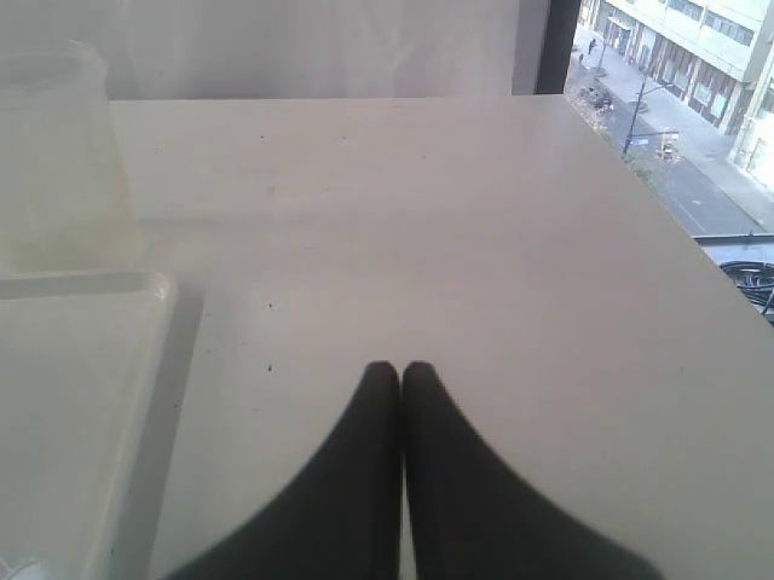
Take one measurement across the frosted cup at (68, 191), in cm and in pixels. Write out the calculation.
True size ≈ 15.0 cm
Edges: (64, 49), (71, 269)
Size in pixels = sqrt((71 - 64)^2 + (269 - 49)^2) = 220 px
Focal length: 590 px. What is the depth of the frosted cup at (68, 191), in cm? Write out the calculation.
Distance from the camera = focal length * true size / size in pixels = 590 * 15.0 / 220 = 40.2 cm
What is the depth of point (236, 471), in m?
0.300
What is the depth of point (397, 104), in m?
0.756
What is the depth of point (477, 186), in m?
0.570
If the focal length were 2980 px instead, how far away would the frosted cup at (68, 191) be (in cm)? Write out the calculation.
Distance from the camera = focal length * true size / size in pixels = 2980 * 15.0 / 220 = 203.2 cm
